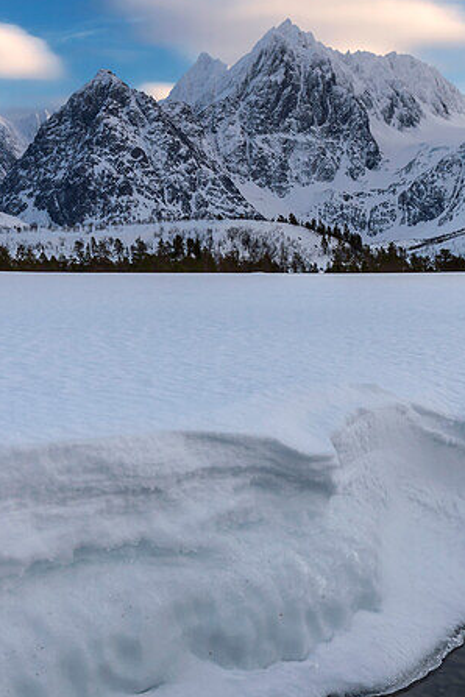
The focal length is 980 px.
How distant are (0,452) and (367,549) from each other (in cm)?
228

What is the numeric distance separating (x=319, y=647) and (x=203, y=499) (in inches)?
41.0

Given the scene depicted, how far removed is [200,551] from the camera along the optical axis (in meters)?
5.05

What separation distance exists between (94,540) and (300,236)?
848 inches

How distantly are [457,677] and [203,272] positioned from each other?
12830 millimetres

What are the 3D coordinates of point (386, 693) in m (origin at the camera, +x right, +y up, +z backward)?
(0.82, -1.86, -5.05)

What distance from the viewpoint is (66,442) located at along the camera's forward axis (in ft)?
15.3

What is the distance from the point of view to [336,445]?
5823 millimetres

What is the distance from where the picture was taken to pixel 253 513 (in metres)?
5.31

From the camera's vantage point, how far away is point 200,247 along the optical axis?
21879 millimetres

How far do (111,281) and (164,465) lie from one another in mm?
10331

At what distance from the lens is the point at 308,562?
529cm

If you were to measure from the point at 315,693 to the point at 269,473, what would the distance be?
4.01 ft

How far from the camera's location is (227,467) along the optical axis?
17.1 ft

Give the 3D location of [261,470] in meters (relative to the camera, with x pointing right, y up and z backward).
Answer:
(0.15, -0.66, -5.34)

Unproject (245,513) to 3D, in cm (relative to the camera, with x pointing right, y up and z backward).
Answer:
(6, -89, -528)

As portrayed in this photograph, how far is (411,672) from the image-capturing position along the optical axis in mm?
5219

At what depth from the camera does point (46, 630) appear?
4.37 metres
